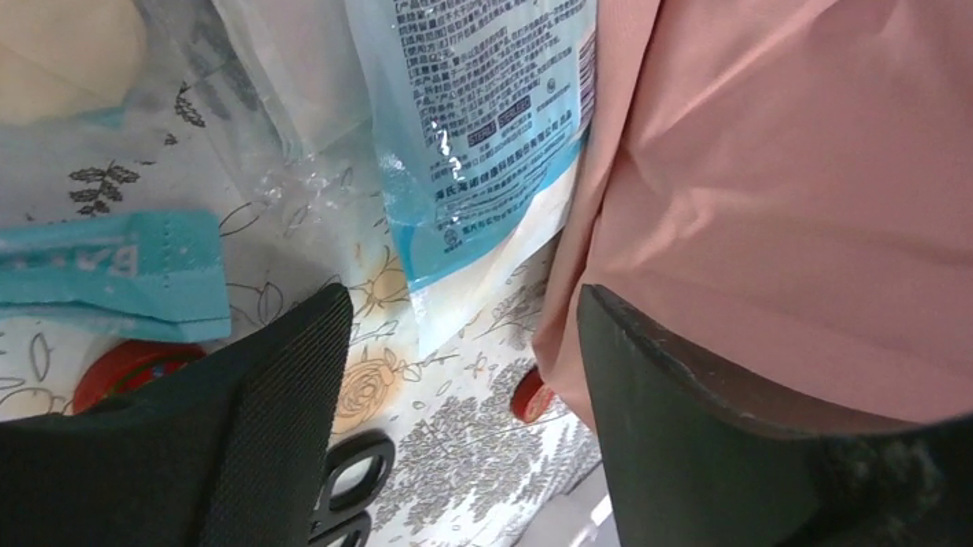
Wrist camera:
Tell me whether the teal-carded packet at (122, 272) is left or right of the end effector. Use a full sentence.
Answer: To grasp the teal-carded packet at (122, 272), the jaws have to slide left.
